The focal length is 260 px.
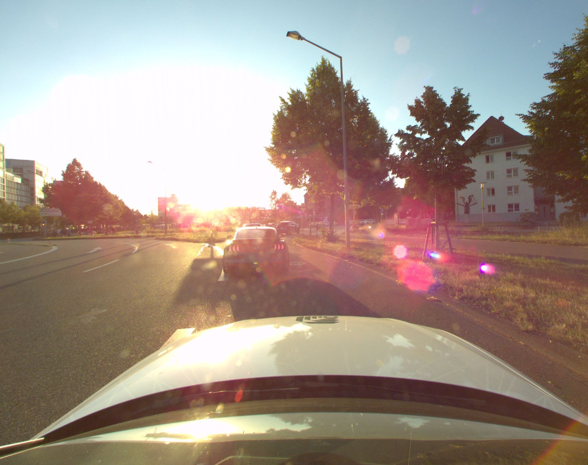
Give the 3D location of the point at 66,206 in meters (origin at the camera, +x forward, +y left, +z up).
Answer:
(50.87, 41.32, 4.86)

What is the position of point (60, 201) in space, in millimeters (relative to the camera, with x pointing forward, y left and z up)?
(49956, 41641, 5609)

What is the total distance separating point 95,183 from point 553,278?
6749 cm

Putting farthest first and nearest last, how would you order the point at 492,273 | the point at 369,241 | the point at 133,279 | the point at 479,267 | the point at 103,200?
the point at 103,200, the point at 369,241, the point at 133,279, the point at 479,267, the point at 492,273

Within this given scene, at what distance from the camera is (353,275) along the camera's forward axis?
7120 mm

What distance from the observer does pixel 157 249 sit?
54.2 feet

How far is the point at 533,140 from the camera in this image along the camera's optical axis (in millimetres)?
10219

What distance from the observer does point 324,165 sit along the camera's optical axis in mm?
14017

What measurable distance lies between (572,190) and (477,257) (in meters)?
7.09

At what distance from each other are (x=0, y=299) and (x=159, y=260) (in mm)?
5569

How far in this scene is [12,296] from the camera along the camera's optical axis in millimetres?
6110

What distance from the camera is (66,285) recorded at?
7.10m

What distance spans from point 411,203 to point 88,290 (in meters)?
62.3

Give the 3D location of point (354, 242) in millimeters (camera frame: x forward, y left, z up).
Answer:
(15963, -3865, -580)

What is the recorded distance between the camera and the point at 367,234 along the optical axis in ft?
79.3

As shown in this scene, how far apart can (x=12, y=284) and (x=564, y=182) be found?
19.9 m

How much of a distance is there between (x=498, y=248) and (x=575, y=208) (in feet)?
19.1

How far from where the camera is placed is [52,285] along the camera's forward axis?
23.6ft

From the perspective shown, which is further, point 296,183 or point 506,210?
point 506,210

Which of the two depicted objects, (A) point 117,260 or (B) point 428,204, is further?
(B) point 428,204

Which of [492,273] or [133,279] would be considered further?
[133,279]

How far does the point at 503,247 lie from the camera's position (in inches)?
407

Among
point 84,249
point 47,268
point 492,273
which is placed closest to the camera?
point 492,273
